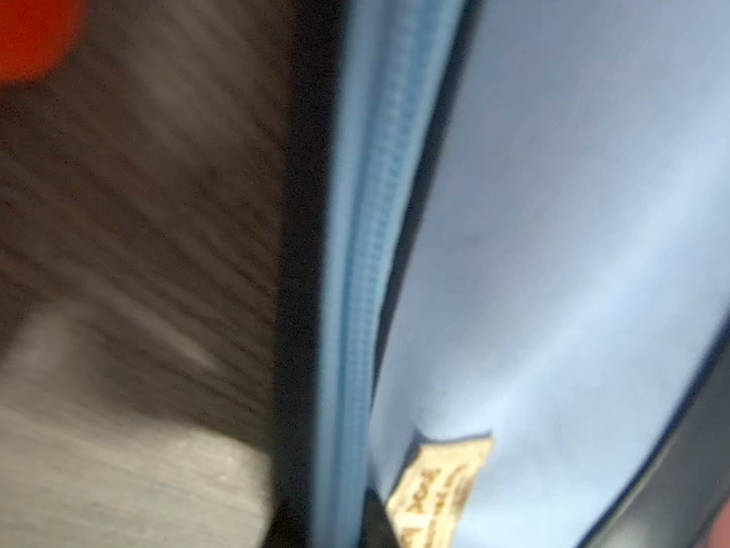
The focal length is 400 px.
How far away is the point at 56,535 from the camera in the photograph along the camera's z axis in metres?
0.077

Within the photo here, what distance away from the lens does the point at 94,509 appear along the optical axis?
0.079 m

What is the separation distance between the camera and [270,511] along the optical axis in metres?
0.106

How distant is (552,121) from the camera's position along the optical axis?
6.0 cm

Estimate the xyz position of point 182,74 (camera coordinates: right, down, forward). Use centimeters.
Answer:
(-2.8, -2.8, 5.9)

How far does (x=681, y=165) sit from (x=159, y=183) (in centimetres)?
8.5

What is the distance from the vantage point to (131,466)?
0.080m

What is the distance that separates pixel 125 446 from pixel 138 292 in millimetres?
33

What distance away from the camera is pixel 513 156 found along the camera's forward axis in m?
0.061

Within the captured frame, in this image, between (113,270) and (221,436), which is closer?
(113,270)

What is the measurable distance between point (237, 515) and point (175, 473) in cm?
2.4

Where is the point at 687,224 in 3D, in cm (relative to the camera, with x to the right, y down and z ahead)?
(5.7, -0.8, 7.8)

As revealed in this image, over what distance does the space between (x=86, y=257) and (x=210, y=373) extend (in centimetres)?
3.2

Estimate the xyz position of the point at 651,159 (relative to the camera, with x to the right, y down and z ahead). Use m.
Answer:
(0.044, -0.017, 0.069)

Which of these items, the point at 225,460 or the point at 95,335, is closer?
the point at 95,335

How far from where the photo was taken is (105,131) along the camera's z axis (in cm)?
5.8

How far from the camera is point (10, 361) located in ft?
0.207

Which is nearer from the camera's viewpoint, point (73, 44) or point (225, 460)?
point (73, 44)

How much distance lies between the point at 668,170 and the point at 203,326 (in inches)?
3.33

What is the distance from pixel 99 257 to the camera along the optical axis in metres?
0.064
